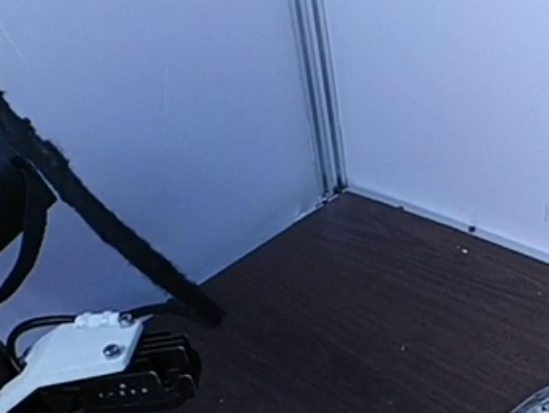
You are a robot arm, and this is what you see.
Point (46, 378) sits 210mm from the camera.
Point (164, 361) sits 219mm from the camera.
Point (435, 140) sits 601mm from the camera.
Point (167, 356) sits 218mm from the camera.
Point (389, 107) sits 633mm from the camera.
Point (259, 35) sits 626mm from the camera.
